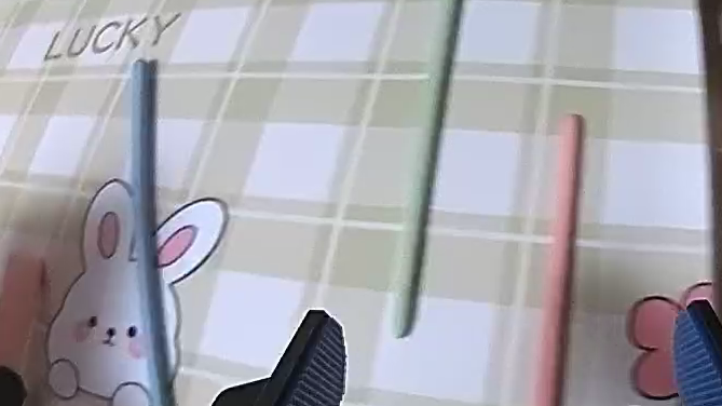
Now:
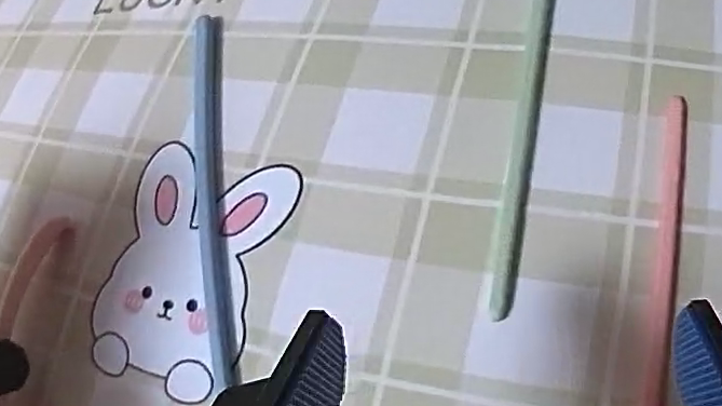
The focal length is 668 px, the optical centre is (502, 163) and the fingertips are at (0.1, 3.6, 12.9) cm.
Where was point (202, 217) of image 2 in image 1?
[139, 250]
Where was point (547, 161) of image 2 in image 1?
[448, 184]
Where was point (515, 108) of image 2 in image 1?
[419, 135]
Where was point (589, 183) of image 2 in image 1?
[488, 203]
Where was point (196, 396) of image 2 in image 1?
out of view
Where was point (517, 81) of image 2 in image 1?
[421, 108]
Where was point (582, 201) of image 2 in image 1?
[480, 221]
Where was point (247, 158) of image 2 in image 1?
[179, 193]
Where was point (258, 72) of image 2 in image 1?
[189, 111]
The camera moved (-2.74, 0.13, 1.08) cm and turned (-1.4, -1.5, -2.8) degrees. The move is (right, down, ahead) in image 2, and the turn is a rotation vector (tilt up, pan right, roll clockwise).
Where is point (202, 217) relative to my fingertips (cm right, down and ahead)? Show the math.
Match in image 1: (139, 250)
Lens distortion: too large to triangulate
Depth by eye: about 22.4 cm
Right of the camera: about -10.9 cm
Down from the camera: about 2.0 cm
Offset = (right, down, depth) - fingertips = (-10.9, 2.0, 22.4) - (0.1, 3.6, 12.9) = (-11.0, -1.6, 9.5) cm
Between the fingers? no
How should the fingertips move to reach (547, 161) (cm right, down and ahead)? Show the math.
Match in image 1: (448, 184)
Lens distortion: small
With the camera's turn undone = (448, 184) rotated by (1.4, 1.5, 2.8) degrees = (465, 165)
Shift in x = 465 - 547 = -82 px
Pixels from centre = 465 - 502 = -37 px
Depth = (focal length * move right - pixels from centre * move ahead) / shift = (668 * (-2.74) - (-37) * 1.08) / (-82) = (-1830.32 - (-39.96)) / (-82) = -1790.36 / (-82) = 21.8 cm
Right of the camera = (x - centre x) * depth / focal length = (547 - 502) * 21.8 / 668 = 1.5 cm
Down from the camera = (y - centre y) * depth / focal length = (161 - 163) * 21.8 / 668 = -0.1 cm
Offset = (right, down, depth) - fingertips = (1.5, -0.1, 21.8) - (0.1, 3.6, 12.9) = (1.4, -3.7, 8.9) cm
Between the fingers? no
